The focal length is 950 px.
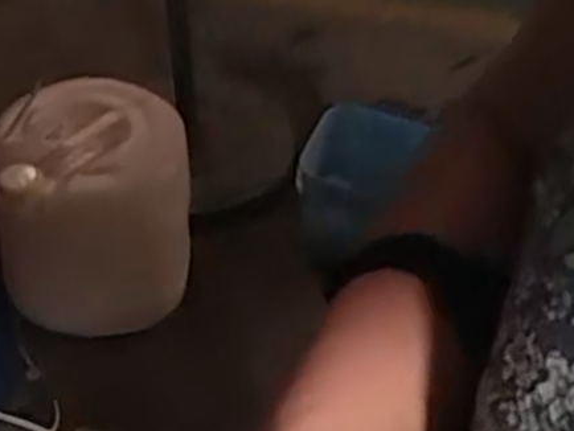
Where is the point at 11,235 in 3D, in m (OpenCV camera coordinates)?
(-0.385, 0.029, 1.313)

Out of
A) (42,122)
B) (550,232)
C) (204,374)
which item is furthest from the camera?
(204,374)

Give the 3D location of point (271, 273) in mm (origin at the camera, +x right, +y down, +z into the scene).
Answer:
(-27, 100, 1670)

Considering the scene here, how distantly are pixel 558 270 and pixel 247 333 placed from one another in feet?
4.510

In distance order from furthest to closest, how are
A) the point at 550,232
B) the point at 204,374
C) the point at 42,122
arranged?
the point at 204,374 > the point at 42,122 > the point at 550,232

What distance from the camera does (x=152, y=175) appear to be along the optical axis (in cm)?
141.1

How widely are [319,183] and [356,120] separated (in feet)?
0.441

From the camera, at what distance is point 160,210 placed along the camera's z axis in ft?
4.751

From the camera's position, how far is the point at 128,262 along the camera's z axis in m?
1.471

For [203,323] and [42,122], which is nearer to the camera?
[42,122]

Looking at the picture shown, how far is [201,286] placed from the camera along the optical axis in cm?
160.9

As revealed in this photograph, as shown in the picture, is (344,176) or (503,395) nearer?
(503,395)

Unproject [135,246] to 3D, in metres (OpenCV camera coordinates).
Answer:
(-0.234, 0.048, 1.462)

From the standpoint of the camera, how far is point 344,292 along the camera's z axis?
37.4 centimetres

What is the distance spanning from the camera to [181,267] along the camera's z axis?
1543 millimetres

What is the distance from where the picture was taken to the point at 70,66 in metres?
2.322

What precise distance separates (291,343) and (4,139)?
1.981 feet

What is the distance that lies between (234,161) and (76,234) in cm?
67.0

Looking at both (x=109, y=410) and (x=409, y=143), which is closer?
(x=109, y=410)

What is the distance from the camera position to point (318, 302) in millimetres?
1726

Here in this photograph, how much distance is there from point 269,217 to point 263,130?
41.4 centimetres

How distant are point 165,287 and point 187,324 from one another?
81 millimetres

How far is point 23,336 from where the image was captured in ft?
4.565
